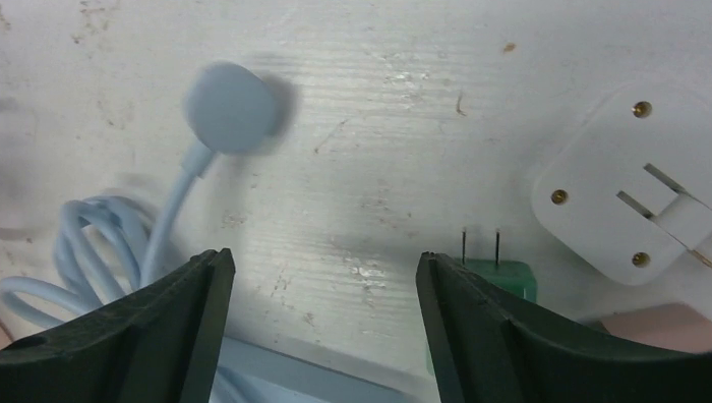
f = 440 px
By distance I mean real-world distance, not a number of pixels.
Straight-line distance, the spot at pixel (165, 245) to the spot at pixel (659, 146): eight inches.
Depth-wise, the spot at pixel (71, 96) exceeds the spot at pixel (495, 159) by two inches.
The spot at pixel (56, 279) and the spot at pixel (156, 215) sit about three inches from each other.
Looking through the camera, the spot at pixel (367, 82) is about eight inches away.
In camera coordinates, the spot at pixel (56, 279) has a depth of ten inches.
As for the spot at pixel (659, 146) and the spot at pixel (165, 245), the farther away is the spot at pixel (165, 245).
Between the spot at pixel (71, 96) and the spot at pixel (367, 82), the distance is six inches.
